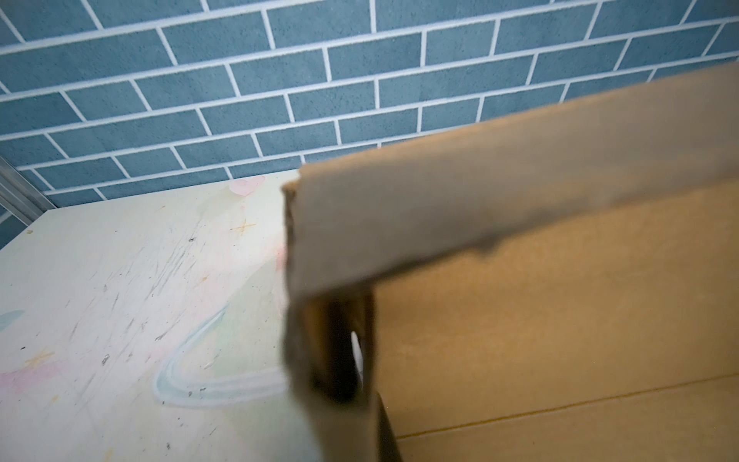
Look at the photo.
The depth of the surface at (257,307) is 0.232 metres.
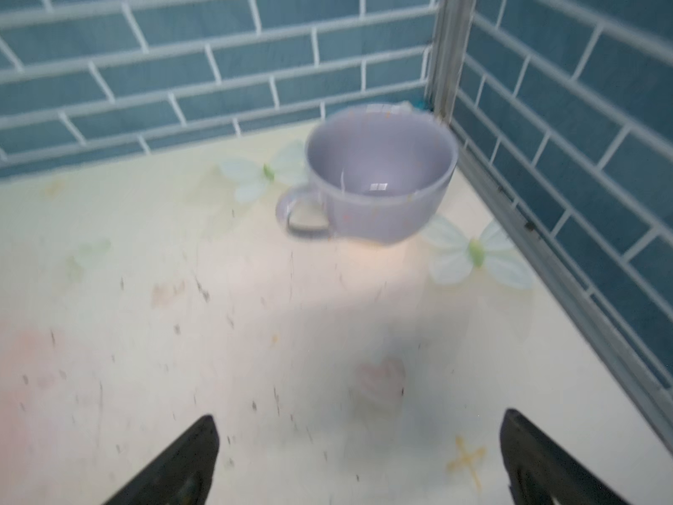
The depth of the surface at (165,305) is 0.251 metres.
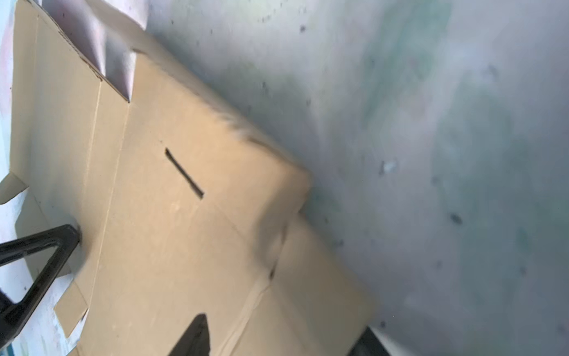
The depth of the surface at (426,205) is 0.088 metres.
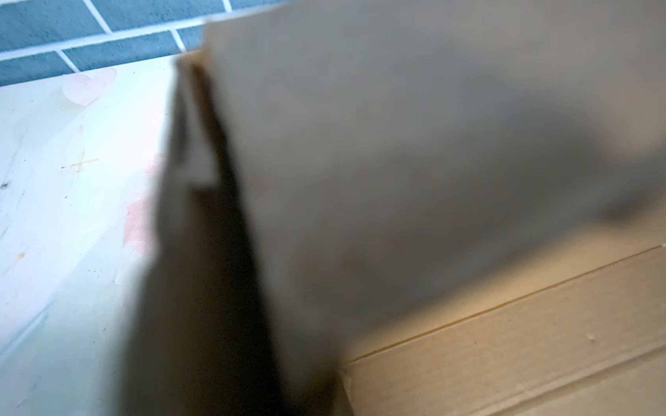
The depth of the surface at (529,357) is 0.135 metres.
